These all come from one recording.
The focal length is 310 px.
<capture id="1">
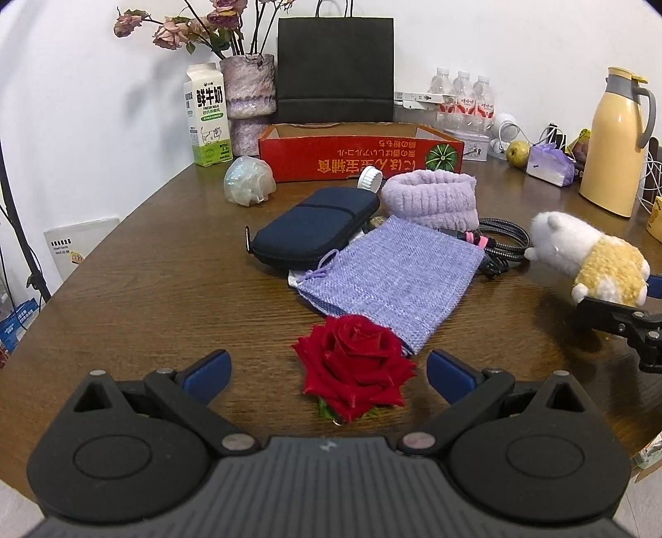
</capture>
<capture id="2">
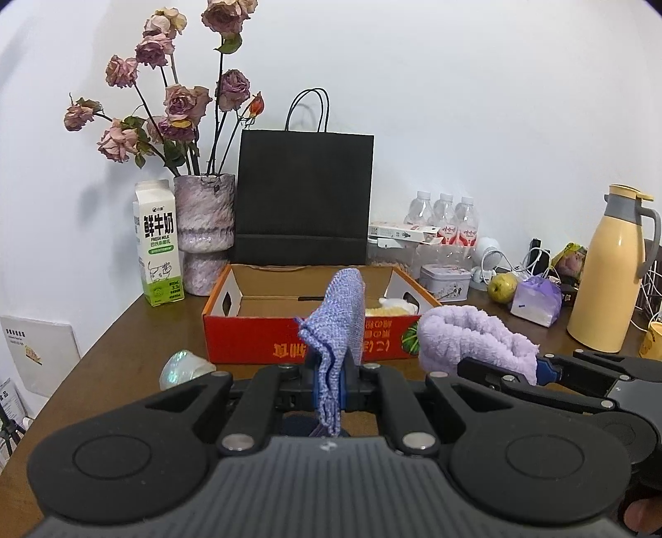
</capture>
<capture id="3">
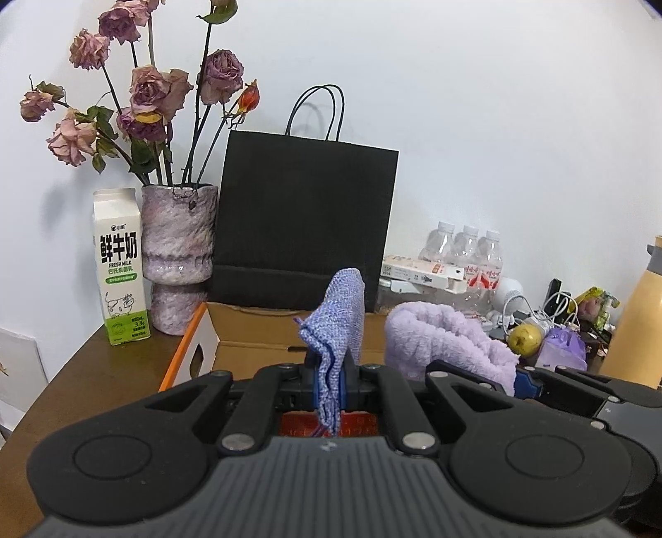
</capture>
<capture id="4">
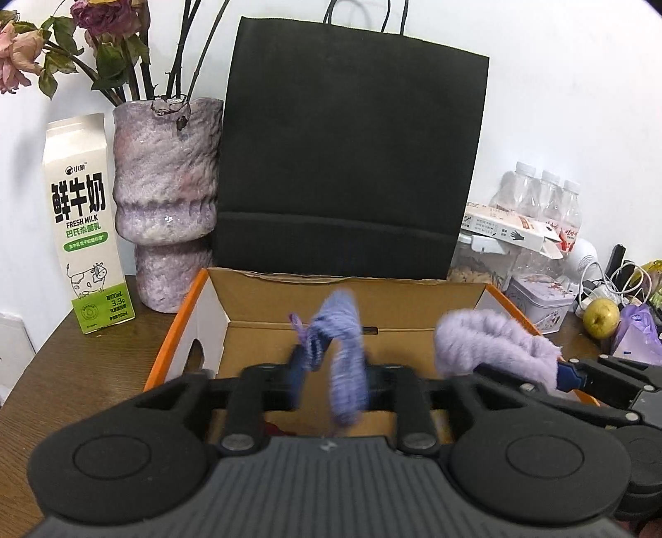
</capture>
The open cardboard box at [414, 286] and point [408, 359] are 80 millimetres apart.
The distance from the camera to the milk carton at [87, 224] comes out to 234 millimetres.
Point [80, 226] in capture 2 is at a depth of 601 millimetres.
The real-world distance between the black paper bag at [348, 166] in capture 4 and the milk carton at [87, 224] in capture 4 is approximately 267 millimetres.
